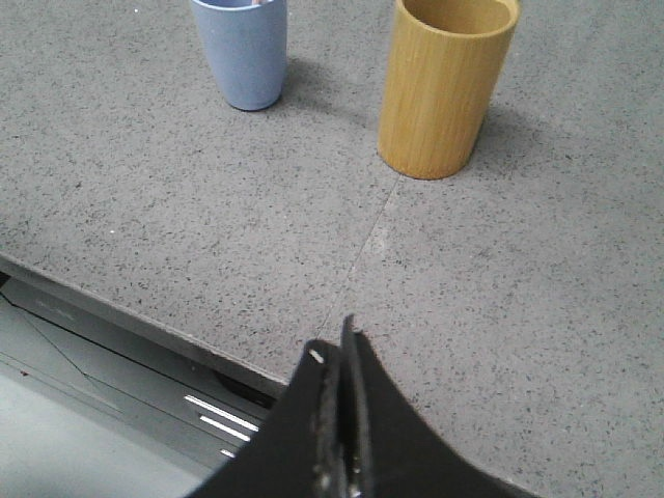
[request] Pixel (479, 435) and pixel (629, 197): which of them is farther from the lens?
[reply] pixel (629, 197)
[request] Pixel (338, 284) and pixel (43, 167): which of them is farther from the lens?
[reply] pixel (43, 167)
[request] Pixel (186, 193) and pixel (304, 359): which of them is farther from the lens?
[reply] pixel (186, 193)
